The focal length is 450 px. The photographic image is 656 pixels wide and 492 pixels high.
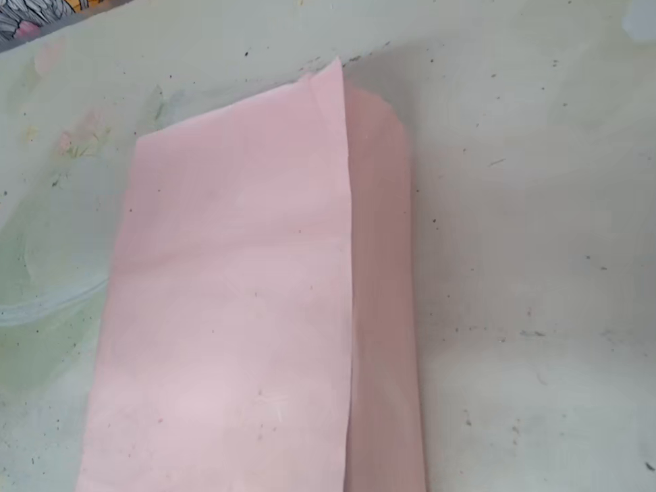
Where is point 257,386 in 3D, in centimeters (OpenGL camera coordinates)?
(-2.6, -5.0, -16.8)

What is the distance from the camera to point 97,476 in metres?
0.192

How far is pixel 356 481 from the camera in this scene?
0.479ft

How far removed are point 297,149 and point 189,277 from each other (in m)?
0.071

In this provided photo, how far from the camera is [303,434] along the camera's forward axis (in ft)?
0.503

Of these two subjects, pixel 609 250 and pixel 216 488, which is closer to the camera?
pixel 216 488

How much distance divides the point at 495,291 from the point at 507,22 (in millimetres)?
149

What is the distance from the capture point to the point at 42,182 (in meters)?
0.446

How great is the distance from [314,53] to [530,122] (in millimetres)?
162

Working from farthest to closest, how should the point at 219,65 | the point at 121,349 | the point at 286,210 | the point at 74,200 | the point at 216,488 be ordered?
the point at 74,200
the point at 219,65
the point at 121,349
the point at 286,210
the point at 216,488

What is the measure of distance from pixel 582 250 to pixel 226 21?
32.3cm

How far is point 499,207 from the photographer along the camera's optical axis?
230mm

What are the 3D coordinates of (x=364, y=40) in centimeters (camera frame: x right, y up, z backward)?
(2.5, 12.7, -31.0)

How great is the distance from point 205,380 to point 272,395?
3.3 cm

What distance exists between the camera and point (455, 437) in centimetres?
20.4

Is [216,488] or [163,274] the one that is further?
[163,274]

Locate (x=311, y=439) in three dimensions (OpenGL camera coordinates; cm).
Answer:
(-0.5, -6.2, -15.2)

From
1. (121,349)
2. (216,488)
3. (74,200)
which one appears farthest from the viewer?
(74,200)

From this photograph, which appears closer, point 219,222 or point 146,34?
point 219,222

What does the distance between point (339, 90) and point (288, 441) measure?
131 millimetres

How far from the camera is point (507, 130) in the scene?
24.2 centimetres

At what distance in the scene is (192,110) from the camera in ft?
1.222

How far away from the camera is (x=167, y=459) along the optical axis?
0.177 metres
